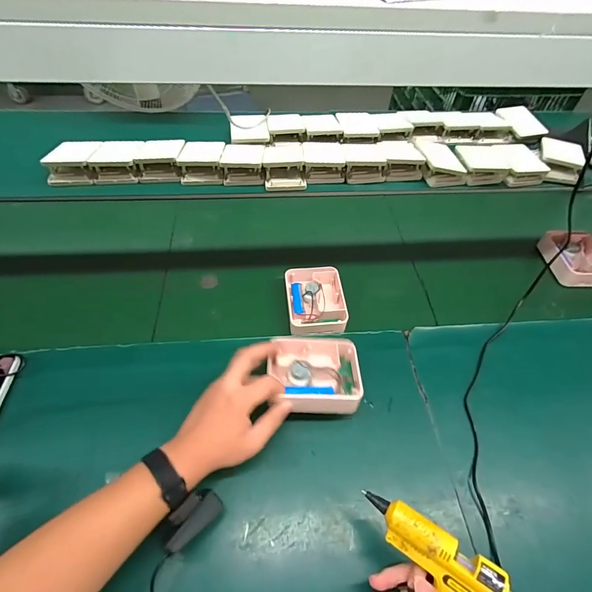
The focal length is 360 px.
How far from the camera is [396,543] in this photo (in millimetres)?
370

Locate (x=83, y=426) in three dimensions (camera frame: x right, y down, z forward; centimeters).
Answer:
(-33.7, 20.6, 57.2)

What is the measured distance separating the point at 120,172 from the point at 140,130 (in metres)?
0.290

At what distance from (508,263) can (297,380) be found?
1.871ft

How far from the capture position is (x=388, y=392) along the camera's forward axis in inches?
22.13

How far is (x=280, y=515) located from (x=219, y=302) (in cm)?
36.3

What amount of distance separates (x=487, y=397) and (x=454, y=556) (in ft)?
0.888

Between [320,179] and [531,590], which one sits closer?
[531,590]

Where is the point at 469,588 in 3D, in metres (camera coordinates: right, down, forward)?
(0.165, 0.277, 0.342)

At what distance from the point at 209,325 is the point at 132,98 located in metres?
0.960

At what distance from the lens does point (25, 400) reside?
53.3cm

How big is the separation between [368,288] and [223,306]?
360 millimetres

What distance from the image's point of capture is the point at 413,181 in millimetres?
928

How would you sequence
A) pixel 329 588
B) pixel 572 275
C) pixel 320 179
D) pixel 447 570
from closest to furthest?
pixel 447 570 < pixel 329 588 < pixel 572 275 < pixel 320 179

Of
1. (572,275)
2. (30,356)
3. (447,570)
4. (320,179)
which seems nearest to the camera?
(447,570)

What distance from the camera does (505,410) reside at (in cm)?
54.7

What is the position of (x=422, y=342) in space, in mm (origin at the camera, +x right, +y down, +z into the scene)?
(214, 79, 611)

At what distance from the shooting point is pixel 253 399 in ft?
1.418

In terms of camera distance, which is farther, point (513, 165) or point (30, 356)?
point (513, 165)

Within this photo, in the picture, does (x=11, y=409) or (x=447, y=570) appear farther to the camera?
(x=11, y=409)

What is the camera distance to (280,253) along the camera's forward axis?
862mm

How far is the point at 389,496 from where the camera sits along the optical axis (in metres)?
0.477

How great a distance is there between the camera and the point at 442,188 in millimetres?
926
